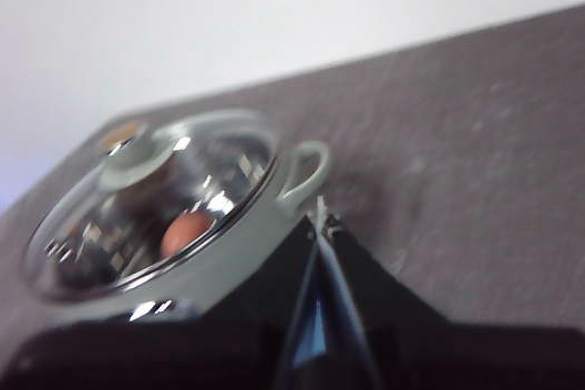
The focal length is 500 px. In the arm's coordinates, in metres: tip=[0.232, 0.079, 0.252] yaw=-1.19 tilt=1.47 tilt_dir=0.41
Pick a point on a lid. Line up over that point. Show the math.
Lid: at (156, 203)
Where the gripper would land: below the picture
Error right in the picture ≈ -0.222 m
Error up in the picture ≈ 0.304 m
Picture right, in the arm's axes = (cos(yaw), sin(yaw)) = (cos(-1.19), sin(-1.19)) = (0.372, -0.928)
Picture up, in the arm's axes = (-sin(yaw), cos(yaw)) = (0.928, 0.372)
Move = error right × picture right + error up × picture up = -0.222 × (0.372, -0.928) + 0.304 × (0.928, 0.372) = (0.200, 0.319) m
Target = tip + move = (0.232, 0.079) + (0.200, 0.319) = (0.432, 0.398) m
Distance to move = √(0.200² + 0.319²) = 0.377 m
Lined up to begin with (within 0.02 m)? 0.377 ≥ 0.02, so no
